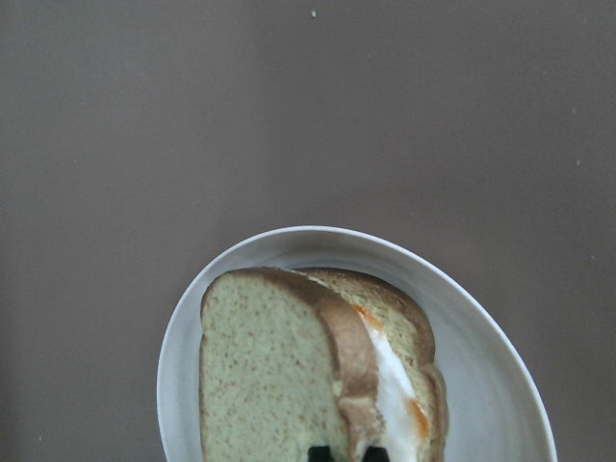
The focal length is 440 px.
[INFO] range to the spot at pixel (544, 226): 19 cm
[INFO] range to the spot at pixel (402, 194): 21 cm
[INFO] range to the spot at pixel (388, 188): 21 cm
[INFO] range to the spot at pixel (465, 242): 20 cm
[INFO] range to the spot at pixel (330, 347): 15 cm
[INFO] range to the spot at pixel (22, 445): 37 cm
